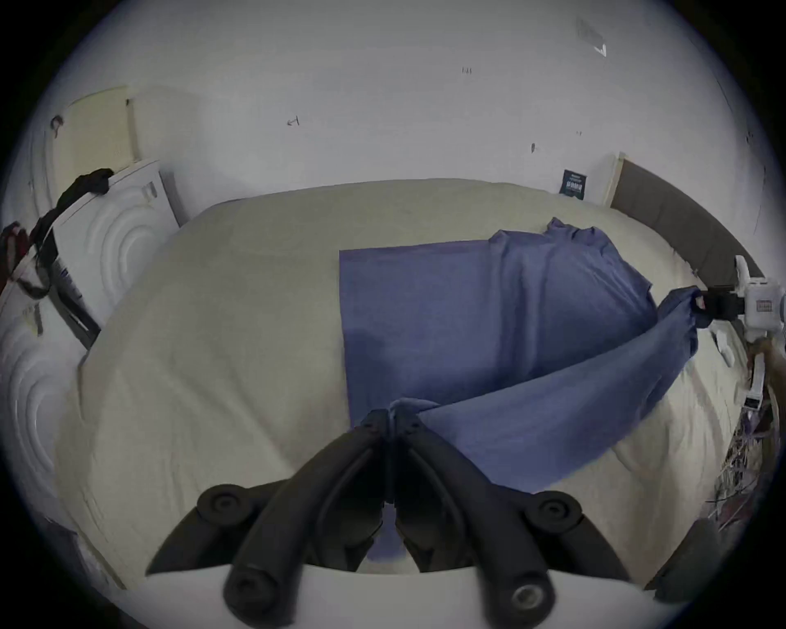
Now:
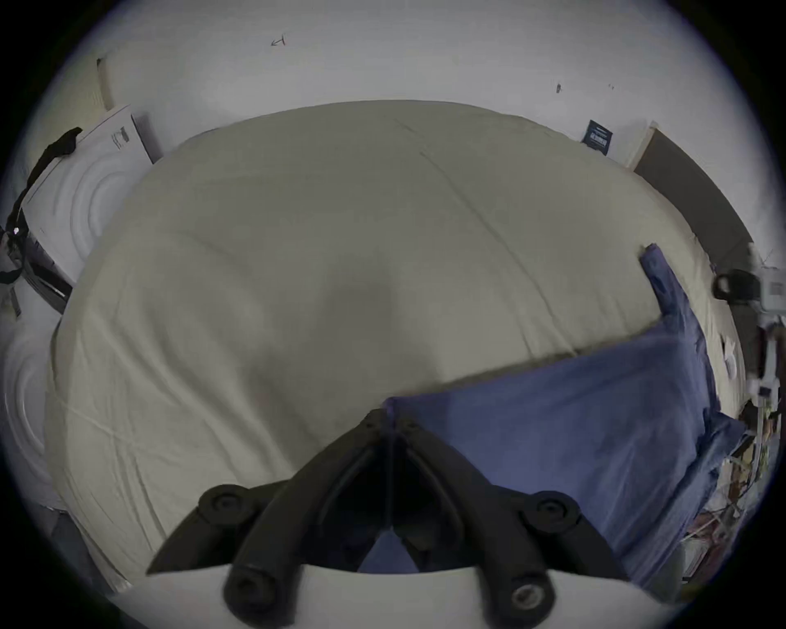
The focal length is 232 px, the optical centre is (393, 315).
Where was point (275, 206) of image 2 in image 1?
[322, 285]
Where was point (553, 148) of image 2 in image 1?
[533, 209]
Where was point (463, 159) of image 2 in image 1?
[460, 239]
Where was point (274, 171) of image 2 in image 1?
[312, 254]
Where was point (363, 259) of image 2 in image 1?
[399, 326]
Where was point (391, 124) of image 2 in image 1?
[399, 208]
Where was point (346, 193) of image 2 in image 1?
[377, 275]
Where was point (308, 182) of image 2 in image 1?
[344, 265]
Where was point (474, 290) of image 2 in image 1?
[477, 342]
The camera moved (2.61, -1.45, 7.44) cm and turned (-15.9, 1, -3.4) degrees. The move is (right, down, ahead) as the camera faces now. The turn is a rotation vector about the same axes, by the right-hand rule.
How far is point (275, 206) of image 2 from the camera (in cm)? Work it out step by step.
In image 1: (322, 285)
Lens distortion: too large to triangulate
Estimated depth ≈ 20.5 cm
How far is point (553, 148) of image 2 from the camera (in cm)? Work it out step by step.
In image 1: (533, 209)
Lens distortion: too large to triangulate
Estimated depth ≈ 38.2 cm
